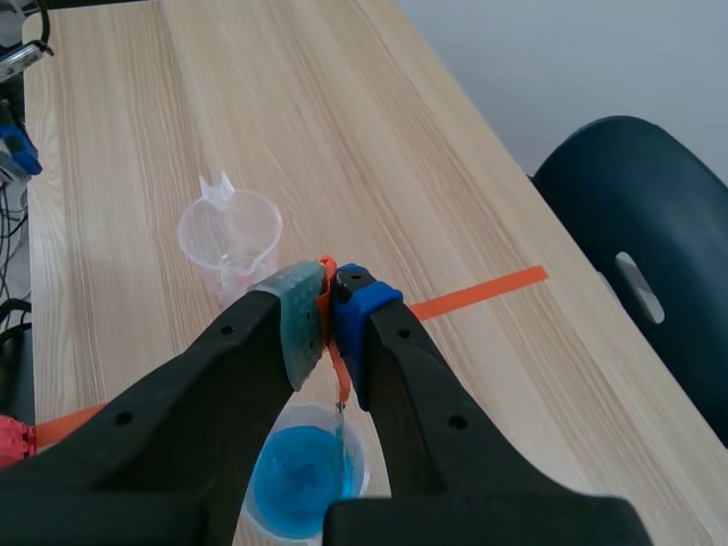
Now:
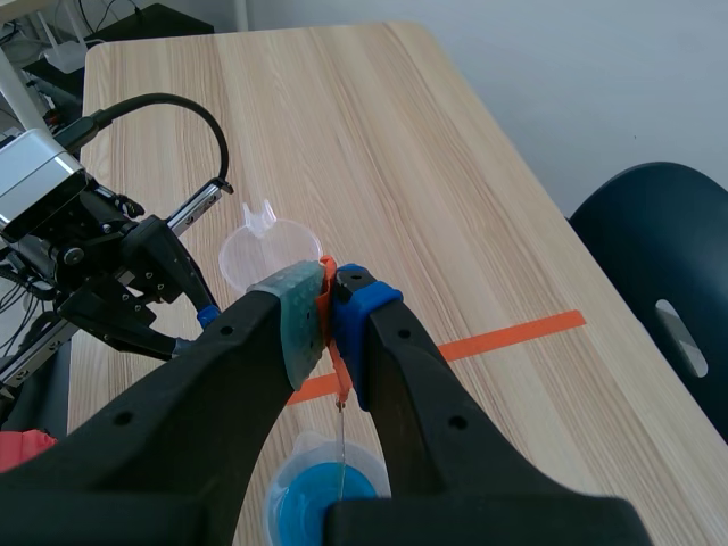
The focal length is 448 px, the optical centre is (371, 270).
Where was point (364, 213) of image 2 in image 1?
[326, 180]
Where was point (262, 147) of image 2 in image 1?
[218, 118]
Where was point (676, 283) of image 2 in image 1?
[633, 235]
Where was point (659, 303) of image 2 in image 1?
[619, 255]
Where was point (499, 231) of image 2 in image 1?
[462, 192]
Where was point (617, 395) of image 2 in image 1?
[578, 344]
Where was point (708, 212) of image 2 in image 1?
[662, 163]
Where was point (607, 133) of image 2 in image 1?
[571, 90]
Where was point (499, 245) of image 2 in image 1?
[462, 205]
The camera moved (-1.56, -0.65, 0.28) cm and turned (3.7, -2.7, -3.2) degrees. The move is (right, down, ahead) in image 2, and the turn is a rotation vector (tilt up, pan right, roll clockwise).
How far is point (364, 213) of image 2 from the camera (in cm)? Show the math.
Match in image 1: (326, 180)
Lens distortion: small
With the camera's turn undone = (326, 180) rotated by (-3.7, 2.7, 3.2) degrees = (352, 208)
Disparity in x = 352 - 364 = -12 px
Pixels from centre = 352 - 371 = -19 px
Depth = (focal length × move right - pixels from centre × move ahead) / disparity = (448 × (-1.56) - (-19) × 0.28) / (-12) = (-698.88 - (-5.32)) / (-12) = -693.56 / (-12) = 57.8 cm
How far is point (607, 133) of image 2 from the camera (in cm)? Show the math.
Match in image 1: (571, 90)
Lens distortion: small
With the camera's turn undone = (571, 90) rotated by (-3.7, 2.7, 3.2) degrees = (601, 131)
Disparity in x = 601 - 607 = -6 px, too small to triangulate
Estimated depth ≈ 102.0 cm
